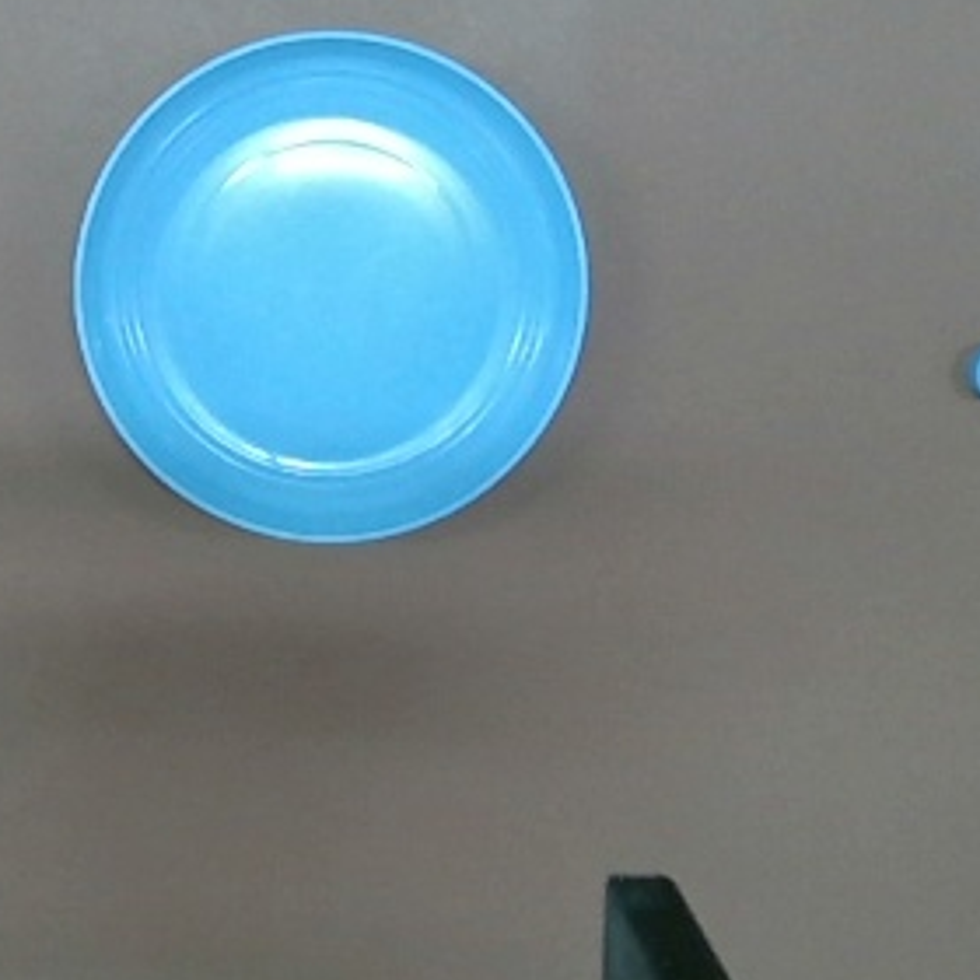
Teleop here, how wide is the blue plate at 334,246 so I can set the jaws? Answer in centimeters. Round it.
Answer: To fit around the blue plate at 334,246, the fingers should spread 20 centimeters.
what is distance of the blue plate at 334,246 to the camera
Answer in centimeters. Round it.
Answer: The blue plate at 334,246 sits 54 centimeters from the camera.
